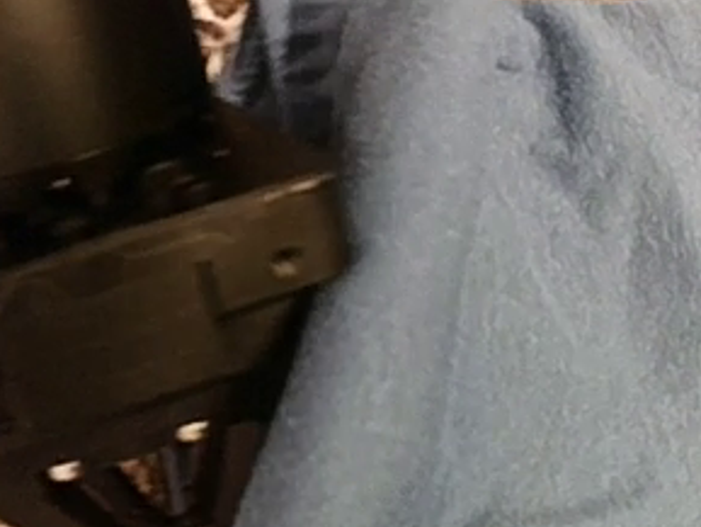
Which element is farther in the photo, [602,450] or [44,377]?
[602,450]

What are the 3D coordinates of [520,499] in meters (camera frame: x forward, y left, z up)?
(0.149, -0.032, -0.043)

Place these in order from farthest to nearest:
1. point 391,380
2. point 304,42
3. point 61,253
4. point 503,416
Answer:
point 304,42 → point 503,416 → point 391,380 → point 61,253

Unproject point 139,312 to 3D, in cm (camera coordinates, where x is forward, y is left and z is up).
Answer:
(9.4, 2.4, -0.6)

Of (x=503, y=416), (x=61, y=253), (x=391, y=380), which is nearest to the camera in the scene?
(x=61, y=253)

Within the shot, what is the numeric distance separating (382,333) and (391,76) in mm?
42

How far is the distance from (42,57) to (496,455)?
0.105 m

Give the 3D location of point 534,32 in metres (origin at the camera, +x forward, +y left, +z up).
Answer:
(0.194, -0.046, 0.055)

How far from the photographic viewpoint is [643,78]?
18.5cm

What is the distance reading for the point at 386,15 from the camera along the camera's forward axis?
0.134 metres

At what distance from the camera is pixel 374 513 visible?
11.1 centimetres

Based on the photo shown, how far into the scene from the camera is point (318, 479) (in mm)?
105

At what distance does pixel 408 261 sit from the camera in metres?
0.118

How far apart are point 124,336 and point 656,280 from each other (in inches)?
4.62

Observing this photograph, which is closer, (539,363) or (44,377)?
(44,377)

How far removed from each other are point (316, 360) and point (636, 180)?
0.100 m

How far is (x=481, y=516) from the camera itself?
0.479ft

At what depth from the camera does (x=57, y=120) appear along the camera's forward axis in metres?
0.102

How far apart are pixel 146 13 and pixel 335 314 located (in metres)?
0.048

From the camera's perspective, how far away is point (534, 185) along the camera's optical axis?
178 millimetres

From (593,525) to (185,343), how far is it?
0.307 ft

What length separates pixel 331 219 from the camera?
99mm

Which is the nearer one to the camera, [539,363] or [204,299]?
[204,299]
